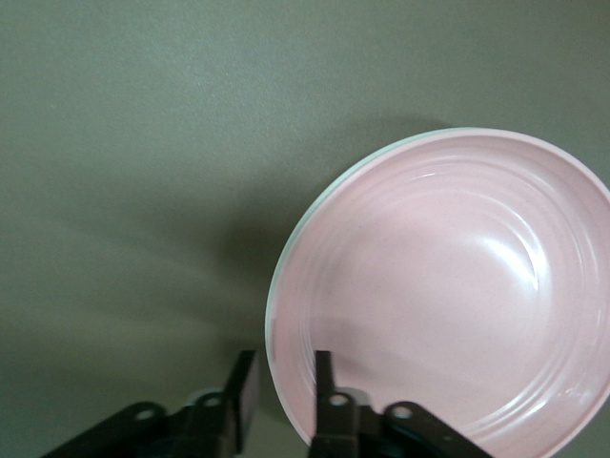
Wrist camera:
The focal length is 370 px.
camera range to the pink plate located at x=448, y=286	8.1 inches.
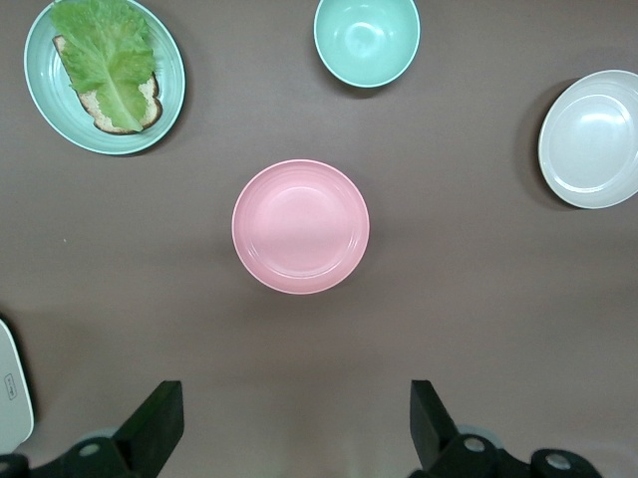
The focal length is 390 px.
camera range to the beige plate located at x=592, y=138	22.5 inches.
